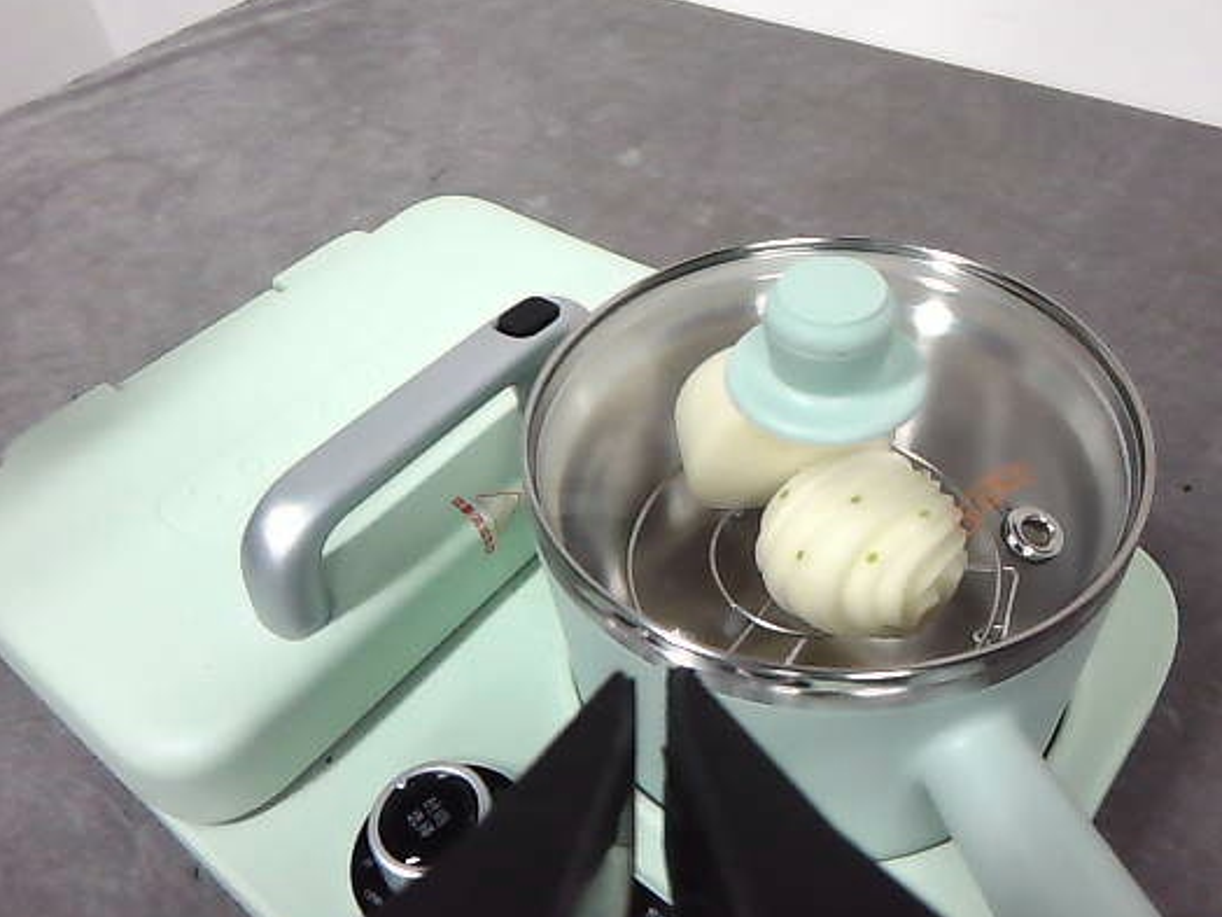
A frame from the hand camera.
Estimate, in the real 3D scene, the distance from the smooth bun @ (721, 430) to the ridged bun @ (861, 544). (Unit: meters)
~0.058 m

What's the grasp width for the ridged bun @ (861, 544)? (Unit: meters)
~0.054 m

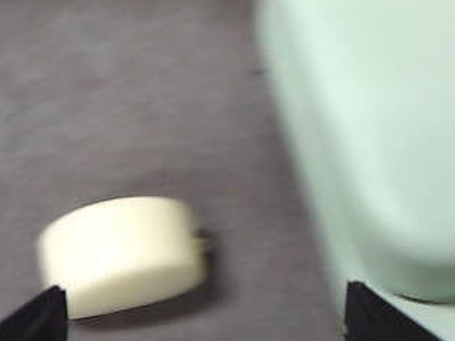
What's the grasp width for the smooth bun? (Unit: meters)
~0.046 m

